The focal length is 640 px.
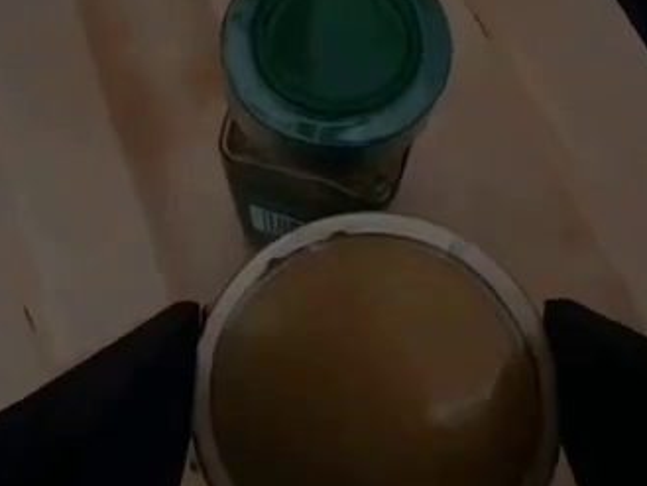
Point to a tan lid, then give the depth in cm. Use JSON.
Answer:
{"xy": [378, 396], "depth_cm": 9.4}

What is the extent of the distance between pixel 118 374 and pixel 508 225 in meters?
0.18

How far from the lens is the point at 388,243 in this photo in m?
0.10

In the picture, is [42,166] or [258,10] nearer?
[258,10]

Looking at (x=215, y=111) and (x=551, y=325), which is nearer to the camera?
(x=551, y=325)

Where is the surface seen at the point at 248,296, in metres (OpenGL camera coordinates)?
(-0.012, -0.008, -0.099)

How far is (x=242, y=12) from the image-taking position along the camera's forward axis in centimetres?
12.6

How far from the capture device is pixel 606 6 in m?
0.25

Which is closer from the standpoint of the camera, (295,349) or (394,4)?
(295,349)

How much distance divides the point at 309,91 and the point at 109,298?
12.8 cm

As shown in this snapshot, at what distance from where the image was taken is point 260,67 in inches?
4.82

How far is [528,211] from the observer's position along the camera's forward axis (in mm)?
229

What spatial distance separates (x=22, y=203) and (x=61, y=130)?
3.0 centimetres

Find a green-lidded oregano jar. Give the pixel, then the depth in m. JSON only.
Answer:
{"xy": [337, 42], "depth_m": 0.124}

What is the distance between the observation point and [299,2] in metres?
0.13

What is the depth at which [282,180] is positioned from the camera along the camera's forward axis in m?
0.14

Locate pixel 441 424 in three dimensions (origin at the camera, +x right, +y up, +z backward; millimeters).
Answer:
(17, -26, -93)

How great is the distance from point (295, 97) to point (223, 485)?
69 millimetres

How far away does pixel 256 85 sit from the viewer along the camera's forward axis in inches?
4.77
